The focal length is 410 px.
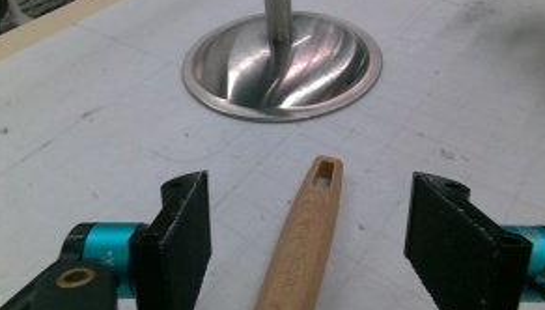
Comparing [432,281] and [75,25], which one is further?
[75,25]

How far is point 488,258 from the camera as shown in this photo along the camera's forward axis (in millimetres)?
71

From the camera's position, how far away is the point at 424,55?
31.0cm

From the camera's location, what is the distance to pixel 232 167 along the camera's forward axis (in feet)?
0.773

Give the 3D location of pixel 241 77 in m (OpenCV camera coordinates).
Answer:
(-0.022, -0.054, 0.290)

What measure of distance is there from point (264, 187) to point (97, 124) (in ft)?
0.421

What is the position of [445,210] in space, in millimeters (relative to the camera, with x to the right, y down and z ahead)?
(37, 12, 87)

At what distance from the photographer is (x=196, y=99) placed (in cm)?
28.4

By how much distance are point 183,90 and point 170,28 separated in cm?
9.7

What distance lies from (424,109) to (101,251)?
0.234 metres

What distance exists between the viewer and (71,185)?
23.2 centimetres

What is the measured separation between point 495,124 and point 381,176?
8.6 centimetres

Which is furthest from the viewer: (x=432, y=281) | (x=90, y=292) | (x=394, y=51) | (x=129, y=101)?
(x=394, y=51)

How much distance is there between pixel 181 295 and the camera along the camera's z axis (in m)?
0.078

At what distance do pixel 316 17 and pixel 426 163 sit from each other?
179 mm

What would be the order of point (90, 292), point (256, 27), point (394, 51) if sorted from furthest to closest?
point (256, 27) > point (394, 51) > point (90, 292)

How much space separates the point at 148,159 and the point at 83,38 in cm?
18.1

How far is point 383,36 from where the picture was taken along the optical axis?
0.333m

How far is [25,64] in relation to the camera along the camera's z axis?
13.16 inches

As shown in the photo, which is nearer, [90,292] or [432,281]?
[90,292]

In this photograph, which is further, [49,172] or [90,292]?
[49,172]

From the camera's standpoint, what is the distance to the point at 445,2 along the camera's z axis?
1.208 ft

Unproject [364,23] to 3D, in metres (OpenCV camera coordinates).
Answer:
(0.078, -0.110, 0.349)
